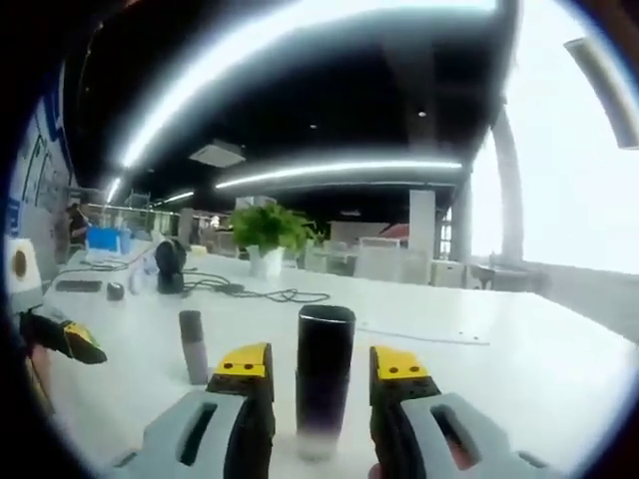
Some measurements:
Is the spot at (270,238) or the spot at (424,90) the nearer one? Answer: the spot at (270,238)
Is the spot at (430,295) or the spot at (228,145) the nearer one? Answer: the spot at (430,295)
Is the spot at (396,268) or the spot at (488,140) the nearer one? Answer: the spot at (396,268)
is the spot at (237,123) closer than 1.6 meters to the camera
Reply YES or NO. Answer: NO
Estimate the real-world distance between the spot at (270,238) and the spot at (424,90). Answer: 2.31 meters
